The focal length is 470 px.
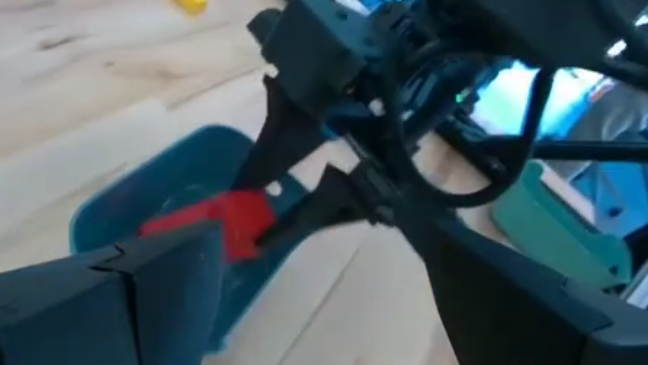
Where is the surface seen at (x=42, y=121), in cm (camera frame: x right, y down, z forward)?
(-20.1, -4.4, 31.8)

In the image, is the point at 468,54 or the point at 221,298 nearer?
the point at 468,54

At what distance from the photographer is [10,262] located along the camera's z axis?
0.254 meters

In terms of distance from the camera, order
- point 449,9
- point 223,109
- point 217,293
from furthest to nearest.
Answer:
1. point 223,109
2. point 449,9
3. point 217,293

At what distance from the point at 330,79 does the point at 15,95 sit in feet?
0.851

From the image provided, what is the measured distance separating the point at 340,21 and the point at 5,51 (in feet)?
0.931

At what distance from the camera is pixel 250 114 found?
1.493 feet

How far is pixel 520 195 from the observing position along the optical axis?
56.1 cm

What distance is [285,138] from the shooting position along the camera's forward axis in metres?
0.271

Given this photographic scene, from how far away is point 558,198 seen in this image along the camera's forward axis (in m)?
0.689

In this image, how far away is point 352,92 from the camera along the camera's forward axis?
199 millimetres

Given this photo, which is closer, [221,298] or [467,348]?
[467,348]

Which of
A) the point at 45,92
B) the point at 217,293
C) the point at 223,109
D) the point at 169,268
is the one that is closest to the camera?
the point at 169,268

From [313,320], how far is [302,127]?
0.154 m

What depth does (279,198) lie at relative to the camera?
0.342 m

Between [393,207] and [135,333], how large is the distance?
0.164 m

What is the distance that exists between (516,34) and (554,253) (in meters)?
0.463

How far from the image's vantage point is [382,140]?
0.747ft

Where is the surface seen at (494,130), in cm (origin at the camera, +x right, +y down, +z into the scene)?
(25.3, -7.9, 72.4)

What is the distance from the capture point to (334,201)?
23.9cm

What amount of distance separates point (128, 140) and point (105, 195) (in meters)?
0.115

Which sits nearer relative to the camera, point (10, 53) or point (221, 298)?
point (221, 298)

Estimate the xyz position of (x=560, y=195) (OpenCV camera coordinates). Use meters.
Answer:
(0.339, 0.018, 0.711)
